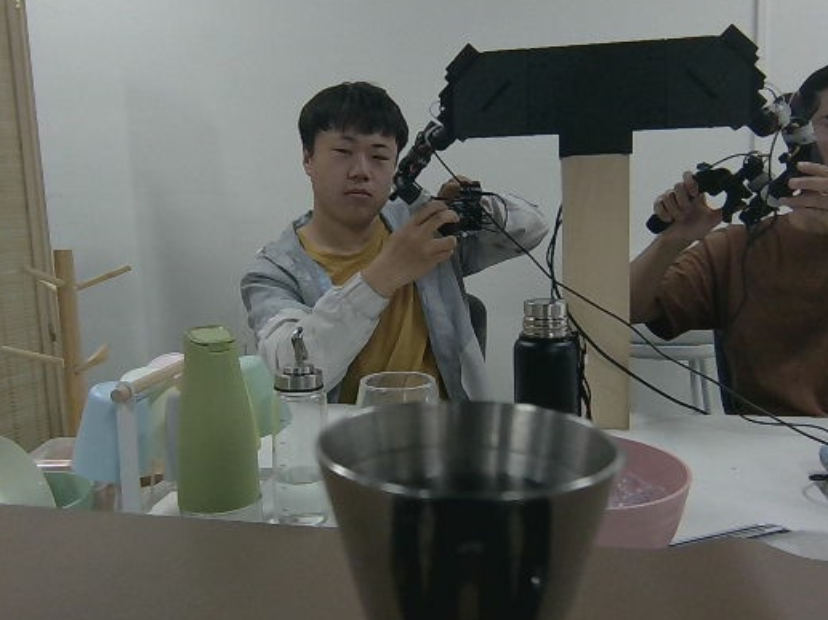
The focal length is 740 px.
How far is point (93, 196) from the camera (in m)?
2.60
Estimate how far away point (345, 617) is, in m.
0.43
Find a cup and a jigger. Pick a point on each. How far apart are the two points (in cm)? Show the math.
Cup: at (386, 388), depth: about 59.0 cm
Jigger: at (468, 505), depth: about 11.7 cm
Difference across the image: about 3.9 cm
Depth difference = 59.0 - 11.7 = 47.3 cm
Total distance = sqrt(difference across the image^2 + depth difference^2) = sqrt(3.9^2 + 47.3^2) = 47.5 cm
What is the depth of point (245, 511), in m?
0.63
